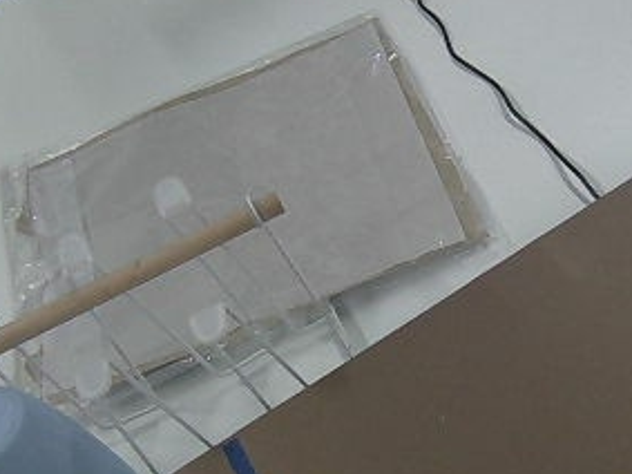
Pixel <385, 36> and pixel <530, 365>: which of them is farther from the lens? Pixel <385, 36>
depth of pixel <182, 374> 75.5 centimeters
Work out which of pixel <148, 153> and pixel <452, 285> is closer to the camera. Pixel <452, 285>
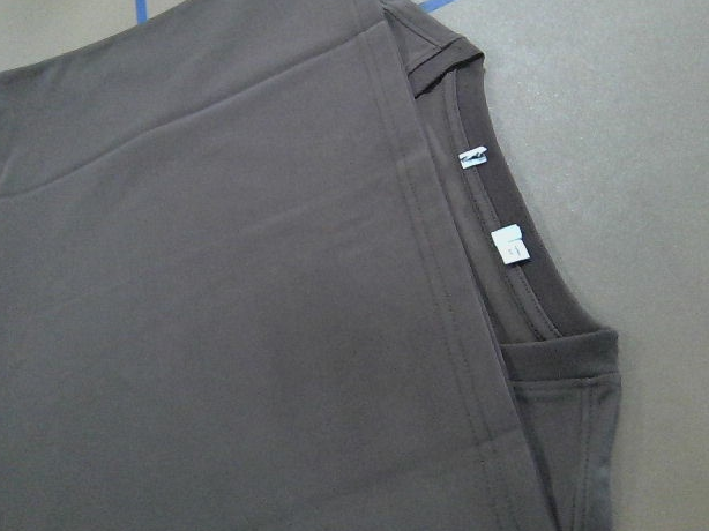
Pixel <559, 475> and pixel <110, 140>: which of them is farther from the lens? Pixel <110, 140>
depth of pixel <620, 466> 21.2 centimeters
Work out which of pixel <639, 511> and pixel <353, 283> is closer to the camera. Pixel <639, 511>
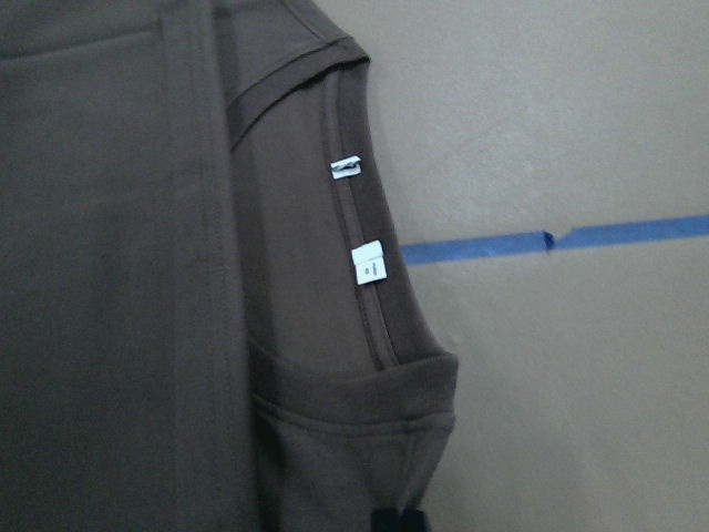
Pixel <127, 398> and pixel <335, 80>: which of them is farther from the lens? Pixel <335, 80>
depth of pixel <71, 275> 24.0 centimeters
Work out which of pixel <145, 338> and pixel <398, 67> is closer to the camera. Pixel <145, 338>
